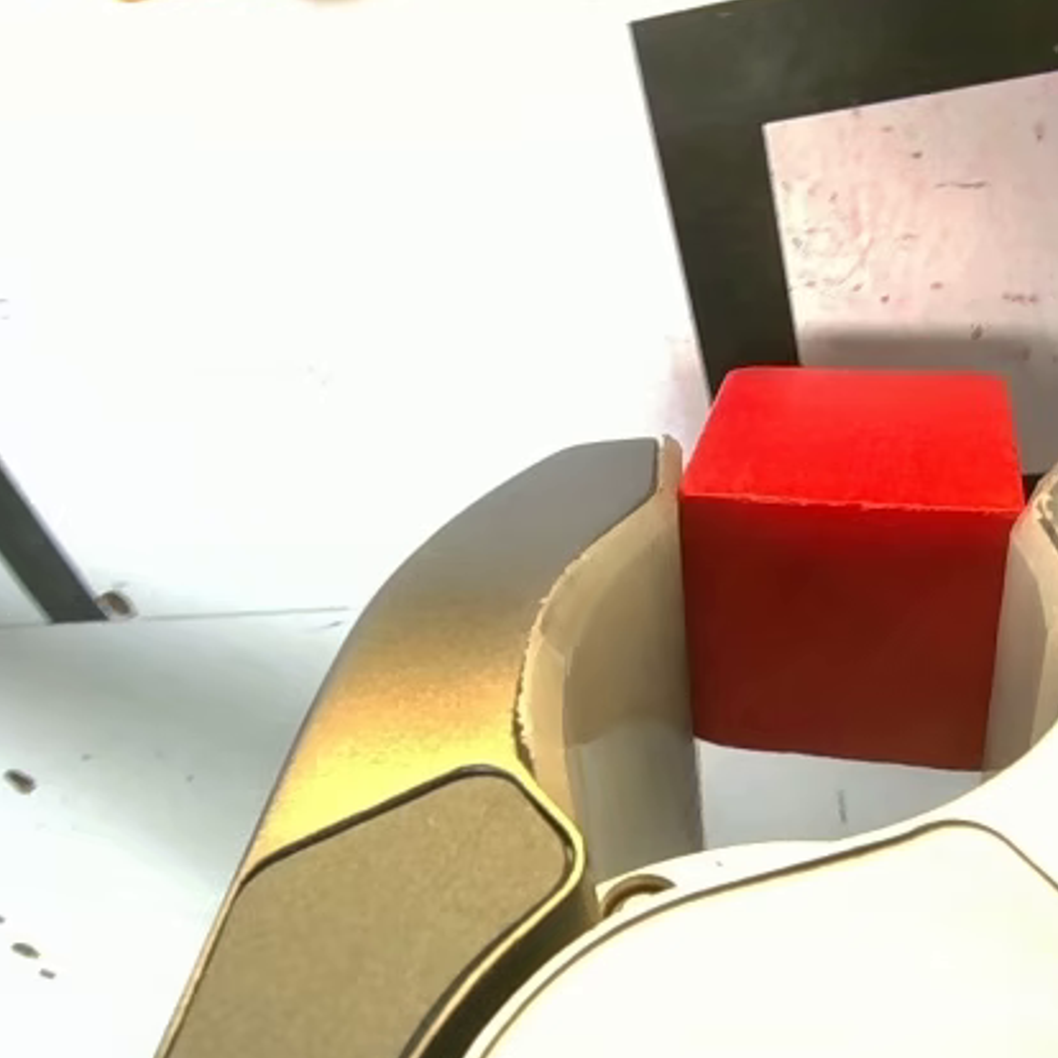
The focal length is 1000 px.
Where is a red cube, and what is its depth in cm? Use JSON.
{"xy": [849, 560], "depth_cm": 11.1}
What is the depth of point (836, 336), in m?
0.177
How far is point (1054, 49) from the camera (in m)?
0.145
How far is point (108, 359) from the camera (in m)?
0.208
